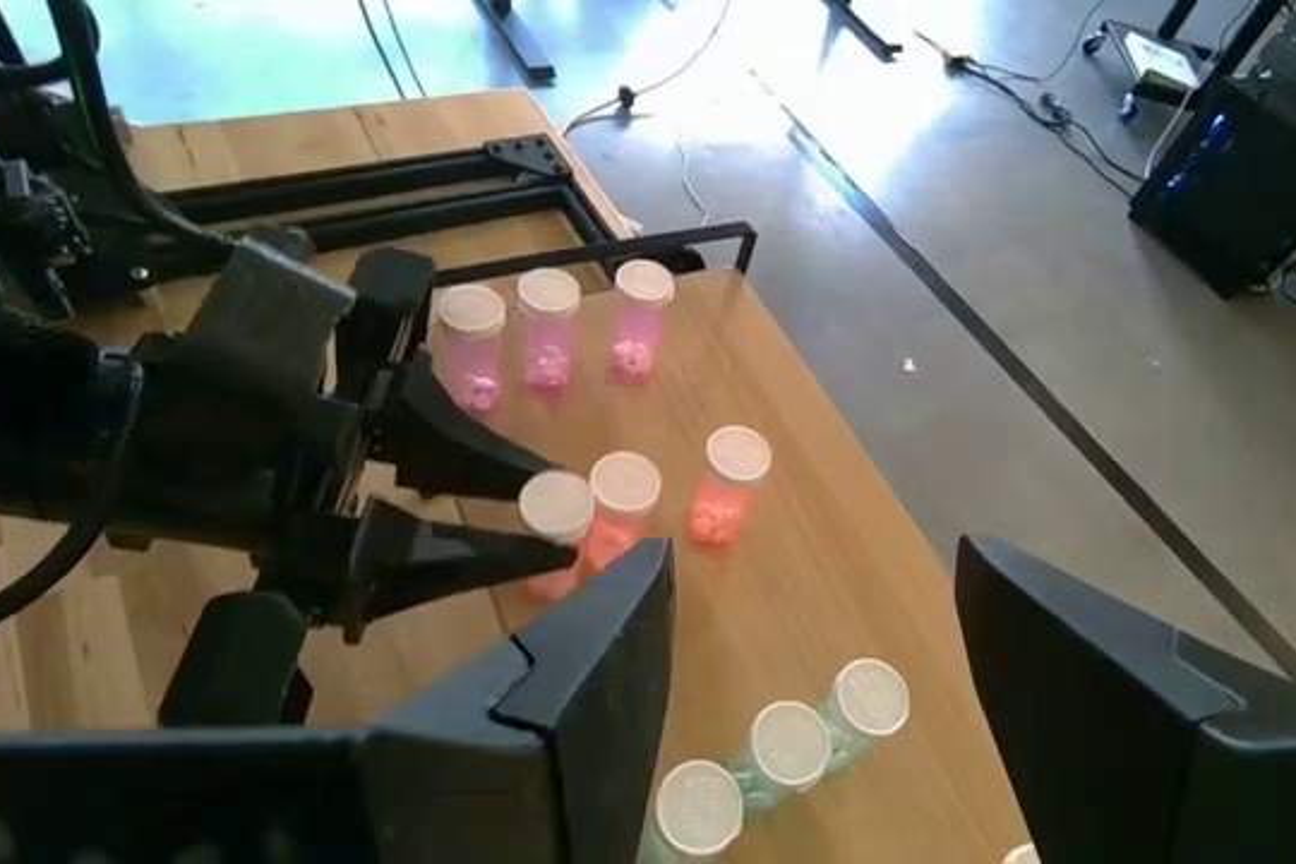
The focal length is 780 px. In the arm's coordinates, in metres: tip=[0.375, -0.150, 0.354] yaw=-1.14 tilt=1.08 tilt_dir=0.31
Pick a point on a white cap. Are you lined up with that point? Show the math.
White cap: pixel (550, 289)
Spot straight below the gripper: (679, 832)
Error right in the image: about -0.072 m
Error up in the image: about 0.210 m
Image right, in the arm's axes = (cos(yaw), sin(yaw)) = (cos(-1.14), sin(-1.14)) = (0.418, -0.909)
Image up, in the arm's axes = (-sin(yaw), cos(yaw)) = (0.909, 0.418)
Move = error right * image right + error up * image up = -0.072 * (0.418, -0.909) + 0.210 * (0.909, 0.418) = (0.161, 0.153) m
New position = tip + move = (0.375, -0.150) + (0.161, 0.153) = (0.536, 0.003) m
Distance to move = sqrt(0.161^2 + 0.153^2) = 0.222 m
Lined up (within 0.02 m)? 0.222 >= 0.02, so no
